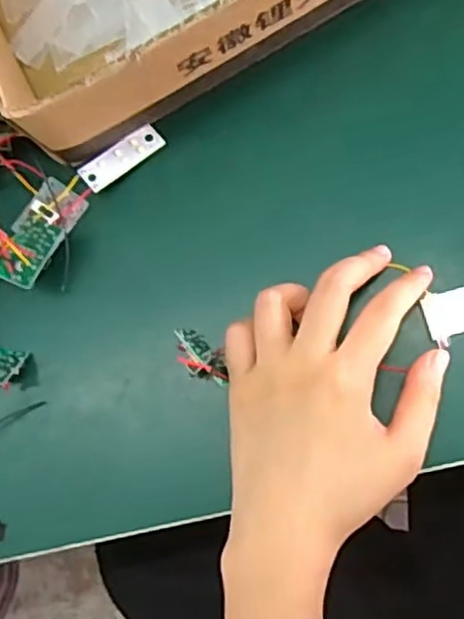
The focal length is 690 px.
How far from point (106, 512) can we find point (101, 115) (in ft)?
0.631

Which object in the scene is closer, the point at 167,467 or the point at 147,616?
the point at 167,467

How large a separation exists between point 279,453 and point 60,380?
12.8 cm

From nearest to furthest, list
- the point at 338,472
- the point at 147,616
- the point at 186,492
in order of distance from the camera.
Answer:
the point at 338,472, the point at 186,492, the point at 147,616

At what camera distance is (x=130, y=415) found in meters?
0.349

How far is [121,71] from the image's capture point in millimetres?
294

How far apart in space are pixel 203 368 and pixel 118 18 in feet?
0.612

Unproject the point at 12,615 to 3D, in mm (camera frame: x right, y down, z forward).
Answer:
(-348, 486, 1113)

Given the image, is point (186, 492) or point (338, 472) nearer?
point (338, 472)

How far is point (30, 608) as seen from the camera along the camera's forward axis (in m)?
1.116

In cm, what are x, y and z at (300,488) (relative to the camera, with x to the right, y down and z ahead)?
(2.8, 7.4, 28.5)

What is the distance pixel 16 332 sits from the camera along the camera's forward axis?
1.196ft

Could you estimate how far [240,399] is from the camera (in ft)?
1.044

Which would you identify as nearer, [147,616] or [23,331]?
[23,331]

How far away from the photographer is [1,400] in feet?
1.176

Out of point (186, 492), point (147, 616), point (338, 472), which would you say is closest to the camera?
point (338, 472)

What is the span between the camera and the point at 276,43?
34.8cm

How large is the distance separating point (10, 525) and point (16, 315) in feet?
0.347

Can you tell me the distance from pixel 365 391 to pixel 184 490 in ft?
0.358

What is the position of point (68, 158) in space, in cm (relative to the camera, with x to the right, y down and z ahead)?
(-8.6, -7.9, 36.5)

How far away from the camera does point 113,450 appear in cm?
34.9

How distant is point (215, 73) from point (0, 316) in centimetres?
16.7

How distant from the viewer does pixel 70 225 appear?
0.361m
